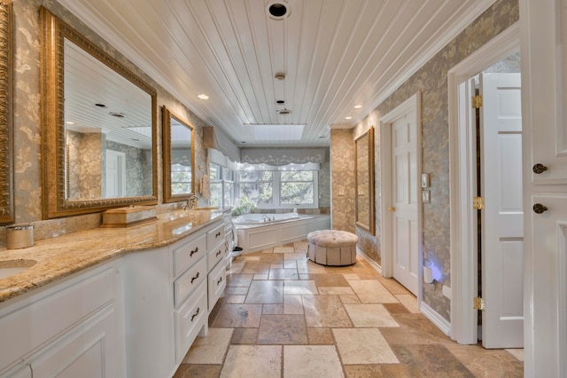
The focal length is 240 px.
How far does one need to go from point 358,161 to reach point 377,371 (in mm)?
3207

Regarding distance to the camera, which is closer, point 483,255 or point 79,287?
point 79,287

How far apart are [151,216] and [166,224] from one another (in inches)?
13.4

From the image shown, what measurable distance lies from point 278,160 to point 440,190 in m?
4.38

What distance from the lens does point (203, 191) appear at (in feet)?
11.7

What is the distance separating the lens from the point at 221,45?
1869 mm

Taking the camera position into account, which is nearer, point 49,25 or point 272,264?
point 49,25

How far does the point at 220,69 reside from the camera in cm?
224

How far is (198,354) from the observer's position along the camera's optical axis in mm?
1697

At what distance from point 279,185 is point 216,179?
192cm

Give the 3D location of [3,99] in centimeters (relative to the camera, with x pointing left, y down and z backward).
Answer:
(128, -41, -109)

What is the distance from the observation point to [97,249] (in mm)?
1078

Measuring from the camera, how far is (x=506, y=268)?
1688 millimetres

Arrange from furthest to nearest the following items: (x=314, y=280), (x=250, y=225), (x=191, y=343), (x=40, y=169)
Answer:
(x=250, y=225) → (x=314, y=280) → (x=191, y=343) → (x=40, y=169)

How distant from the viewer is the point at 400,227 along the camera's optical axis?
2875mm

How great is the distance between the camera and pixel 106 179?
1.71m

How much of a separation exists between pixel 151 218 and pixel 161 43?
139cm

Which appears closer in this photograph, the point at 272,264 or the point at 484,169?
the point at 484,169

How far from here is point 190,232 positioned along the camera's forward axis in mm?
1516

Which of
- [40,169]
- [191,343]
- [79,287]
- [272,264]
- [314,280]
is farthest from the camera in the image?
[272,264]

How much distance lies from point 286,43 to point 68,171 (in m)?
1.73

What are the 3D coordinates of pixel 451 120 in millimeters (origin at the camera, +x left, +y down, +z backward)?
(-1259, -515, -1785)

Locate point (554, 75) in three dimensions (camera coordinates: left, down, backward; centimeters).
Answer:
(-104, -43, -92)
